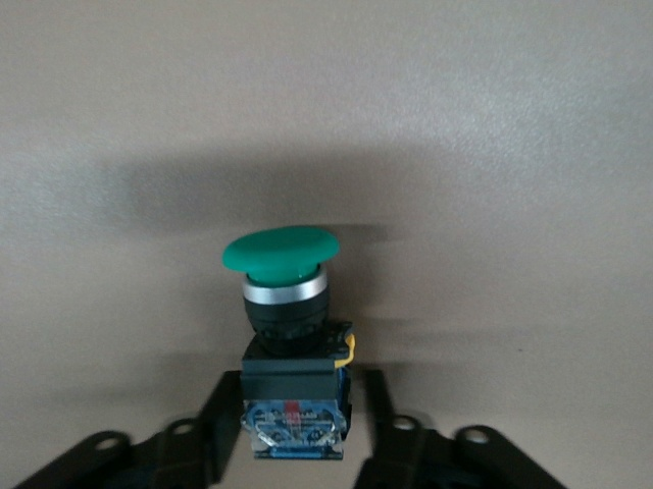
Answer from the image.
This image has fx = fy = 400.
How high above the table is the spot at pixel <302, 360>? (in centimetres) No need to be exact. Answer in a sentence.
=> Measured up from the table, the spot at pixel <302, 360> is at 3 centimetres.
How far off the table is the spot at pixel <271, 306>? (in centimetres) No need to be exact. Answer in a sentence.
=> The spot at pixel <271, 306> is 3 centimetres above the table.
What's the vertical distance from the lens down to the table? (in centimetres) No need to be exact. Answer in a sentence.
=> The lens's height over the table is 14 centimetres.
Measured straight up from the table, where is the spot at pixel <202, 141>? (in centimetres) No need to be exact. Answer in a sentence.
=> Relative to the table, the height of the spot at pixel <202, 141> is 0 centimetres.
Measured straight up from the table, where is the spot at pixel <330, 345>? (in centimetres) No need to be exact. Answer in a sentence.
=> Relative to the table, the height of the spot at pixel <330, 345> is 2 centimetres.
